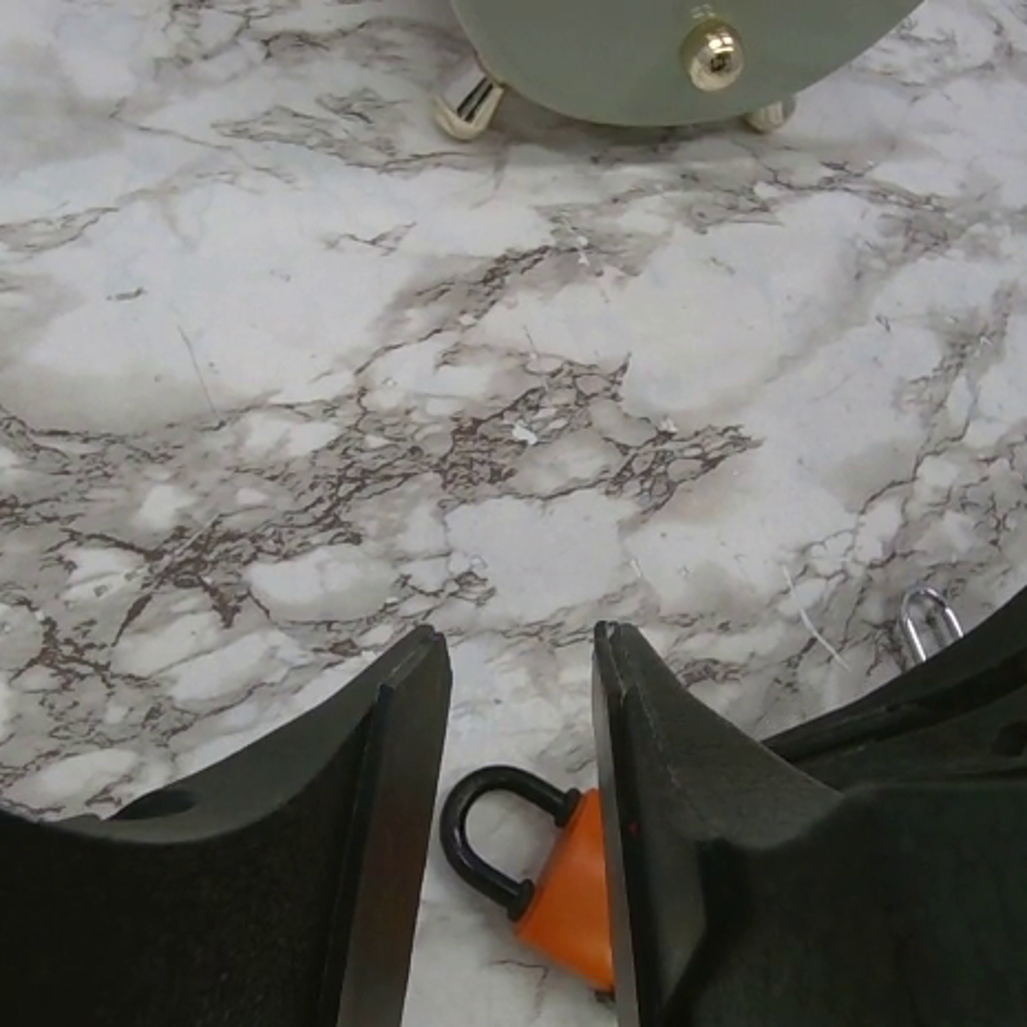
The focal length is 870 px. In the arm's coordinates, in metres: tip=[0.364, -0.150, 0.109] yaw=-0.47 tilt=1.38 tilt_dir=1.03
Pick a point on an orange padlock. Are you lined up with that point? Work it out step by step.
Orange padlock: at (559, 911)
Where the gripper would land if lowered vertically: (416, 768)
Offset right in the image ≈ 0.034 m
Offset up in the image ≈ -0.036 m
Image right, in the arm's axes = (cos(yaw), sin(yaw)) = (cos(-0.47), sin(-0.47)) = (0.892, -0.453)
Image up, in the arm's axes = (-sin(yaw), cos(yaw)) = (0.453, 0.892)
Move = offset right × image right + offset up × image up = 0.034 × (0.892, -0.453) + (-0.036) × (0.453, 0.892) = (0.014, -0.048) m
New position = tip + move = (0.364, -0.150) + (0.014, -0.048) = (0.378, -0.198) m
Length of the move = √(0.014² + (-0.048)²) = 0.050 m
Lined up (within 0.02 m)? 0.050 ≥ 0.02, so no
